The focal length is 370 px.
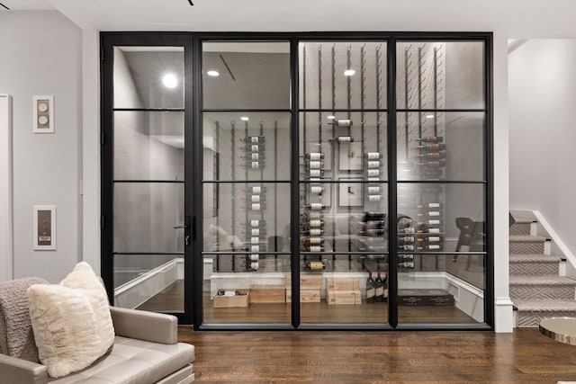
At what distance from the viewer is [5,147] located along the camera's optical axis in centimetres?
336

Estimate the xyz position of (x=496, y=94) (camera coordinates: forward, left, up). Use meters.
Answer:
(3.39, -1.90, 0.88)

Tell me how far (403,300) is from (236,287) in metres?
1.54

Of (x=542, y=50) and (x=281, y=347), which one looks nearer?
(x=281, y=347)

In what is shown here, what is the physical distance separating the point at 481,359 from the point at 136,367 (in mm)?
2440

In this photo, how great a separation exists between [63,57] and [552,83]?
5291 millimetres

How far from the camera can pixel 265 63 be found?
3428 mm

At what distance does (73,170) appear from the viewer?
3418 mm

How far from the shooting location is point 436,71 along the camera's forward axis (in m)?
3.41

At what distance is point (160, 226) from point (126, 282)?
62 cm

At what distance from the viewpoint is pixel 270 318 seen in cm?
345

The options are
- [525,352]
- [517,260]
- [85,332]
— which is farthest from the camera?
[517,260]

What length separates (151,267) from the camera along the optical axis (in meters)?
3.43

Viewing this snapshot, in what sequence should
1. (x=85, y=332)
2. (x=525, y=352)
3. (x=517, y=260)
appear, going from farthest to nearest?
1. (x=517, y=260)
2. (x=525, y=352)
3. (x=85, y=332)

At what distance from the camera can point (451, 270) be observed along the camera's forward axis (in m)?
3.43

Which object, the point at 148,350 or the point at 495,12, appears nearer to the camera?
the point at 148,350

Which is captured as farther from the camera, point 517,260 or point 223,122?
point 517,260

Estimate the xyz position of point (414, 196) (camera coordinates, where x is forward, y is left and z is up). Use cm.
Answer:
(343, -116, -4)

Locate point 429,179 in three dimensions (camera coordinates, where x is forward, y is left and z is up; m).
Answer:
(3.43, -1.30, 0.12)

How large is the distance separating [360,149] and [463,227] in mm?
1207

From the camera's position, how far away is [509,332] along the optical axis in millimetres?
3344

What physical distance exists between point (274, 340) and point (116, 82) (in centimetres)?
272

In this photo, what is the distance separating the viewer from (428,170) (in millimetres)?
3424
